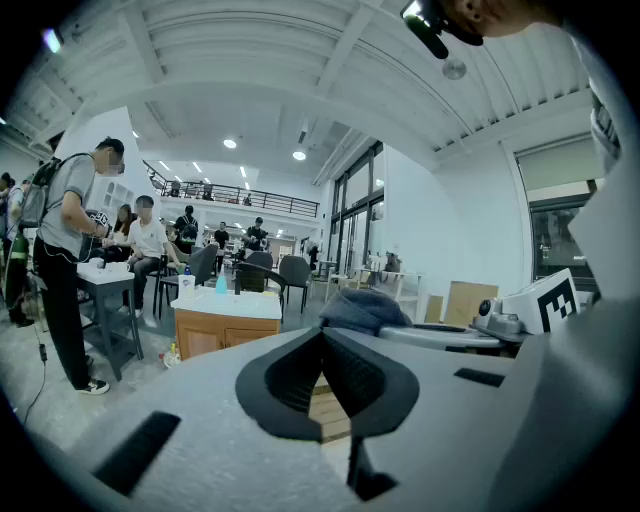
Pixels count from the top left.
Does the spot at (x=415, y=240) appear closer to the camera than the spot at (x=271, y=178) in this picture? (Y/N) Y
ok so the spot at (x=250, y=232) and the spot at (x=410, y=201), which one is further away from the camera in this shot I think the spot at (x=250, y=232).
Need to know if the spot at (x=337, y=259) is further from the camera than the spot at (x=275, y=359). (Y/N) Y
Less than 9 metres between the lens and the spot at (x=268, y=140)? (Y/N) Y
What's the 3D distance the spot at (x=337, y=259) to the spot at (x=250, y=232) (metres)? My estimate is 3.07 metres.
